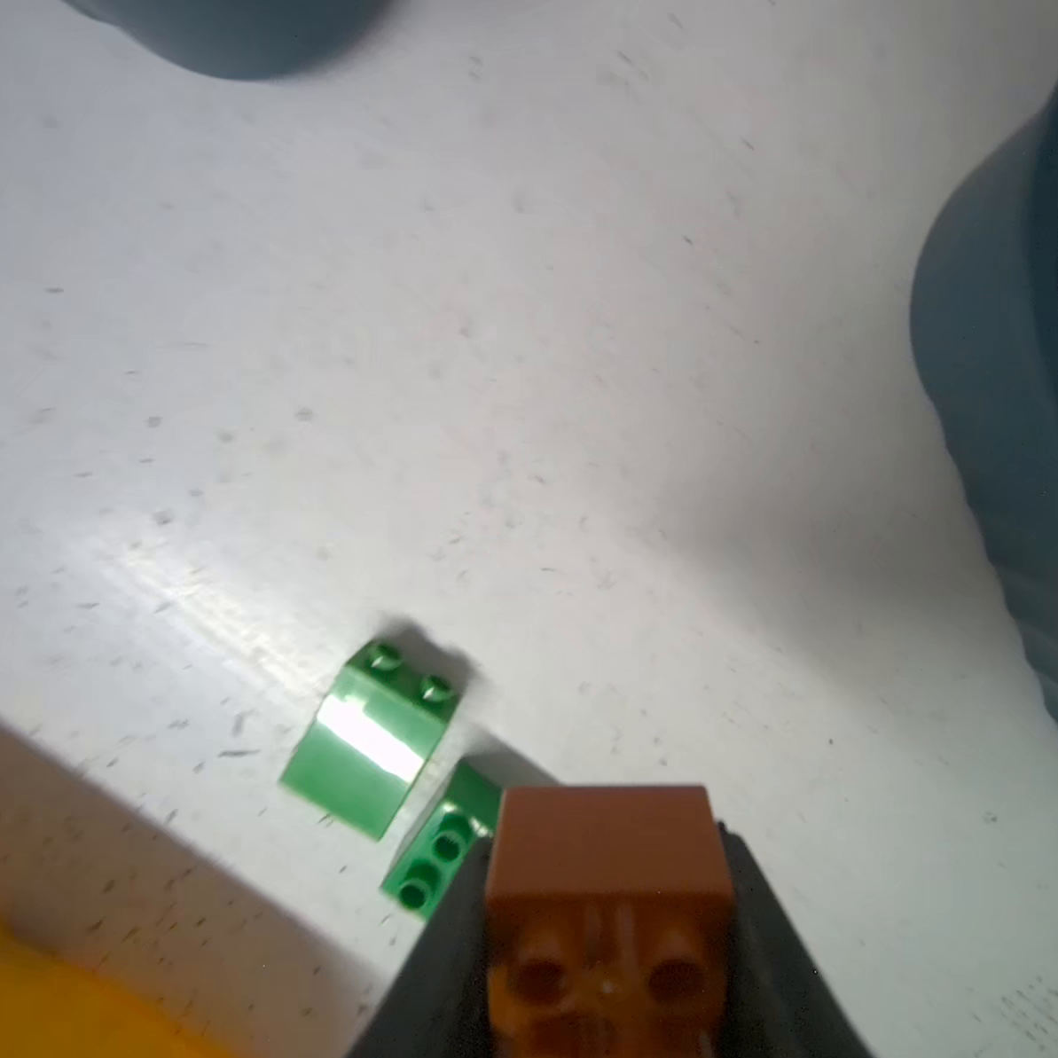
If image x increased to the left instead, would the x of the brown lego seen at (607,881) minus the x of the small green lego seen at (382,718) be negative or positive?
A. positive B. negative
B
Pulled directly away from the camera, would the small green lego seen at (382,718) lead the way ahead of the brown lego seen at (607,881)?
A. yes B. no
A
Suppose a depth-based mist overlay is applied to the picture. Which of the brown lego seen at (607,881) or the small green brick seen at (459,822) would be hidden more by the mist?
A. the small green brick B. the brown lego
A
If you numbered the brown lego seen at (607,881) and the small green lego seen at (382,718) from left to right, which would get number 1: the small green lego seen at (382,718) or the brown lego seen at (607,881)?
A. the brown lego B. the small green lego
B
